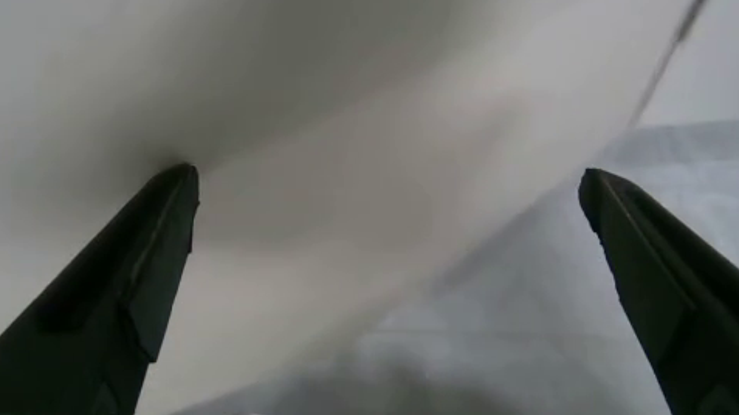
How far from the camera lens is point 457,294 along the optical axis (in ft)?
2.188

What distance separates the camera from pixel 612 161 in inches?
24.87

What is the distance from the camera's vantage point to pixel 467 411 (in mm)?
640

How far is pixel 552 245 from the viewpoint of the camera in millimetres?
633

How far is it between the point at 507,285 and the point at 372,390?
23.0 centimetres

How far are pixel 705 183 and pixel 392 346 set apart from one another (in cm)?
42.5

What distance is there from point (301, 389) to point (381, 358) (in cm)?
13.5

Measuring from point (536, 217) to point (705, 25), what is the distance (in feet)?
1.201

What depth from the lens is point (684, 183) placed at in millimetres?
592

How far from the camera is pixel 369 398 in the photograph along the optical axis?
68.9 cm

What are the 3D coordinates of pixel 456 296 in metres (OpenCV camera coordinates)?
(0.112, 0.116, 0.667)

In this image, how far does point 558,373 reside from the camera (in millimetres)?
606

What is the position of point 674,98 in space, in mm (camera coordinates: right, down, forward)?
(251, -90, 420)

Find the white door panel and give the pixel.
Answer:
(250,56)

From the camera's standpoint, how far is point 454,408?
646 millimetres
